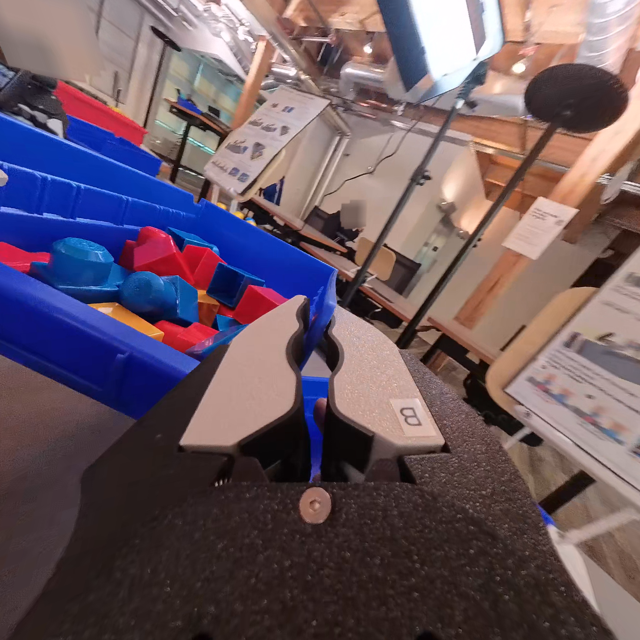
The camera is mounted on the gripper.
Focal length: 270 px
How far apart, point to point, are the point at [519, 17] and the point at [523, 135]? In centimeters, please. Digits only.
151
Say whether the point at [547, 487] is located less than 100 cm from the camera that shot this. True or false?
false
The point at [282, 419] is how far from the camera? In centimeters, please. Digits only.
7
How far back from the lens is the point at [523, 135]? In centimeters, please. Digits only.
350
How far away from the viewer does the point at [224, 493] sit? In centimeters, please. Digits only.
5
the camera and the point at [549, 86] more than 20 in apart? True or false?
true
